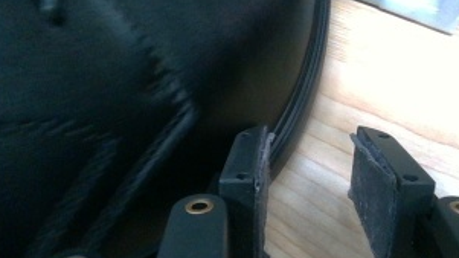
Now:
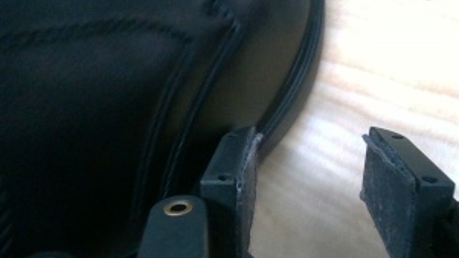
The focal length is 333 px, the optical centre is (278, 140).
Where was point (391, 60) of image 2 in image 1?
[406, 104]
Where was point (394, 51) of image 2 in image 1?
[410, 93]
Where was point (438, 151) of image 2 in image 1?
hidden
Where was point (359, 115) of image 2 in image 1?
hidden
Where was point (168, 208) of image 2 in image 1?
on the gripper
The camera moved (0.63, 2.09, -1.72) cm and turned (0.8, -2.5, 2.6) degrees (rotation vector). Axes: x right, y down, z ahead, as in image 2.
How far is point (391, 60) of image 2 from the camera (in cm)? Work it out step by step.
Match in image 1: (406, 104)
Lens distortion: small
With the camera's turn undone = (406, 104) rotated by (-0.8, 2.5, -2.6) degrees = (421, 102)
Shift in y = 102 - 60 = 42 px
Pixels from centre = 102 - 140 = -38 px
Depth = (focal length × move down - pixels from centre × move ahead) / shift = (333 × 2.09 - (-38) × (-1.72)) / 42 = (695.97 - 65.36) / 42 = 630.61 / 42 = 15.0 cm
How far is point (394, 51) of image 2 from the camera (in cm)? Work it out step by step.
Match in image 1: (410, 93)
Lens distortion: small
With the camera's turn undone = (410, 93) rotated by (-0.8, 2.5, -2.6) degrees = (425, 91)
Shift in y = 91 - 51 = 40 px
Pixels from centre = 91 - 140 = -49 px
Depth = (focal length × move down - pixels from centre × move ahead) / shift = (333 × 2.09 - (-49) × (-1.72)) / 40 = (695.97 - 84.28) / 40 = 611.69 / 40 = 15.3 cm
